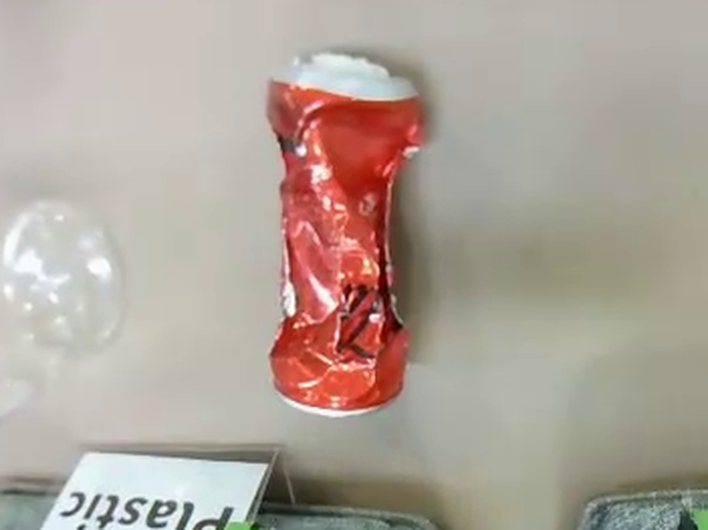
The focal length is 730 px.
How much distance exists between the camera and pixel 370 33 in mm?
272

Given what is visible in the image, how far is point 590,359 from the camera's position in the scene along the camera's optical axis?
0.921 ft

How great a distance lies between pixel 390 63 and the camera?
0.895ft

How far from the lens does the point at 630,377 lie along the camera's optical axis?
0.912ft

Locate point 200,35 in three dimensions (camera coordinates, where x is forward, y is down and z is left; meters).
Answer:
(0.291, -0.095, 0.065)

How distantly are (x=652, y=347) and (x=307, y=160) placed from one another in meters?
0.15

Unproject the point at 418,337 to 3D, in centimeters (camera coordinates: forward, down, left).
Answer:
(29.8, 3.0, -2.6)

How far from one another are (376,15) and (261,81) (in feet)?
0.17

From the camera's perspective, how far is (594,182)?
26.3 cm

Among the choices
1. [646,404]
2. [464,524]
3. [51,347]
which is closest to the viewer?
[646,404]

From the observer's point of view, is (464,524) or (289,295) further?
(464,524)

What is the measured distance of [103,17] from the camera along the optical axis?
300 mm

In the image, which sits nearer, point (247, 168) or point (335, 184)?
point (335, 184)

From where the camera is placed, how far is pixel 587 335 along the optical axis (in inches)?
10.97

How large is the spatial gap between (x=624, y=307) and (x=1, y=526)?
0.33 m

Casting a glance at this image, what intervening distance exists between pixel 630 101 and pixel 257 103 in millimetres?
145

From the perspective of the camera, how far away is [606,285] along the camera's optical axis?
0.27 metres

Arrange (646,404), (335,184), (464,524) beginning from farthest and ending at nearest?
(464,524)
(646,404)
(335,184)

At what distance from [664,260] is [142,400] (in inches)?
9.78

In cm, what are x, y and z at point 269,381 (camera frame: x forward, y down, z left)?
(32.4, 5.2, 3.9)

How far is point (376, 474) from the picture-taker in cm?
32.2

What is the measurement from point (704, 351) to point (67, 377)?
30.3cm

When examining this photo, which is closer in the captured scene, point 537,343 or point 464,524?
point 537,343
